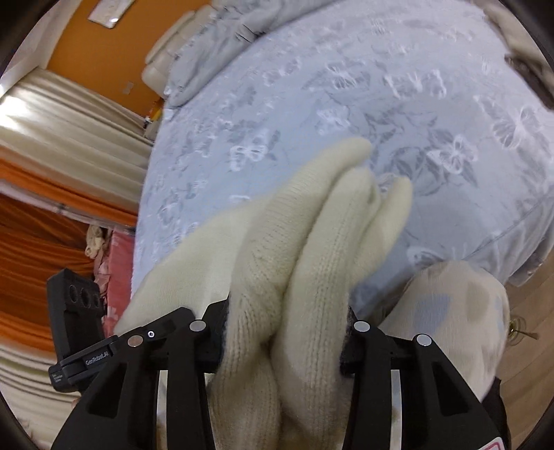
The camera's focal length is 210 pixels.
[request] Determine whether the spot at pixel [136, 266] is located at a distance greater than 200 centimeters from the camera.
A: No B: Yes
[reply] A
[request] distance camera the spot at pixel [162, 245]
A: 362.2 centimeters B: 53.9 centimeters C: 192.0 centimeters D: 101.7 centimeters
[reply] B
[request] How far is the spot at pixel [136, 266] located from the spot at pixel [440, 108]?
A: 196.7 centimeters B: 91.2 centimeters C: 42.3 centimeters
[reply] B
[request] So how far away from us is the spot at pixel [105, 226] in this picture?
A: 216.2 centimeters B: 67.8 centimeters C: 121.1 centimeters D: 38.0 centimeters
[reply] C
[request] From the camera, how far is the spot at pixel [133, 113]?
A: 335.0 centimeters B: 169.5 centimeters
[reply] B
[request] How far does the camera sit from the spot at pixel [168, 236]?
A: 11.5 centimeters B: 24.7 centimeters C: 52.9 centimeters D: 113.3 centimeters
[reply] C
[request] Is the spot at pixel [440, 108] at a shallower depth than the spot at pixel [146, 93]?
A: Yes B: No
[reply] A
